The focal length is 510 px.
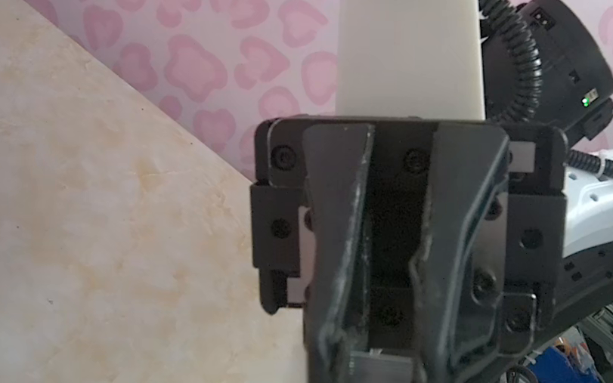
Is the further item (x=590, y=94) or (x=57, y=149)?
(x=57, y=149)

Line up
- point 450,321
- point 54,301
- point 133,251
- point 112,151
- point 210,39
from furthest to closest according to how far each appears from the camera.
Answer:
point 210,39 → point 112,151 → point 133,251 → point 54,301 → point 450,321

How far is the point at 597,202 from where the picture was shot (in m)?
0.293

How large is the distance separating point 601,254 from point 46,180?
1.621 feet

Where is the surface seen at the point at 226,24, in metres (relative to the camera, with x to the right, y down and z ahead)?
(-0.102, -0.213, 0.720)

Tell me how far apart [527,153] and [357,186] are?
0.071 meters

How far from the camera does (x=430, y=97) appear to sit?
15.3 centimetres

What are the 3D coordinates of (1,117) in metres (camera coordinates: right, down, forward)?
(-0.287, -0.068, 0.556)

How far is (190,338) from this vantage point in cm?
49.8

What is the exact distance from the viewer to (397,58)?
0.153 meters

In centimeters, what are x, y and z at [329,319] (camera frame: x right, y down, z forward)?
(0.5, 2.1, 9.0)

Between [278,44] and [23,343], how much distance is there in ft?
1.472

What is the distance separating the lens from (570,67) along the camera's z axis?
0.208 metres

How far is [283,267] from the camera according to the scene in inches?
7.11

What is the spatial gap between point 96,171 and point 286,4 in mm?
305

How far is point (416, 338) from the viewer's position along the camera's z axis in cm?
8.7

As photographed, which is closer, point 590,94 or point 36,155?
point 590,94

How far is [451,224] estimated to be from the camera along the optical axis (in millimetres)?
106

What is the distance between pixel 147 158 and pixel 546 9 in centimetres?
51.0

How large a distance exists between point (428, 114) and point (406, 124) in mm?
13

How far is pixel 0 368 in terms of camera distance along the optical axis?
397 millimetres

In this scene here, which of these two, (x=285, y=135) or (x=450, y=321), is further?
(x=285, y=135)

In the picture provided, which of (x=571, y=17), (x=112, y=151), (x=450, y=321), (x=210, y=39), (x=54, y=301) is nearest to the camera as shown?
(x=450, y=321)
